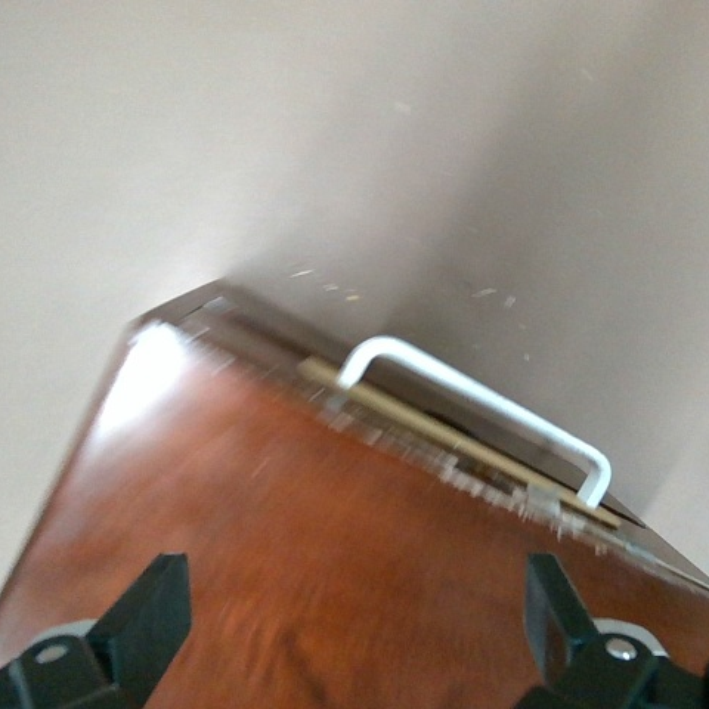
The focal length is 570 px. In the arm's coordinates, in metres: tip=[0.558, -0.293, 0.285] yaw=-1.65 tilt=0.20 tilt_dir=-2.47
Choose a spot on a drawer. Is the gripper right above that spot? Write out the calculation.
Drawer: at (505, 466)
Where the gripper would land: (341, 464)
Gap right in the picture ≈ 0.088 m
Gap up in the picture ≈ -0.028 m
Picture right, in the arm's axes = (cos(yaw), sin(yaw)) = (cos(-1.65), sin(-1.65)) = (-0.079, -0.997)
Picture up, in the arm's axes = (-sin(yaw), cos(yaw)) = (0.997, -0.079)
Move = gap right * picture right + gap up * picture up = 0.088 * (-0.079, -0.997) + (-0.028) * (0.997, -0.079) = (-0.035, -0.086) m
New position = tip + move = (0.558, -0.293) + (-0.035, -0.086) = (0.523, -0.379) m
Length of the move = sqrt((-0.035)^2 + (-0.086)^2) = 0.093 m
Lined up (within 0.02 m)? 0.093 >= 0.02, so no
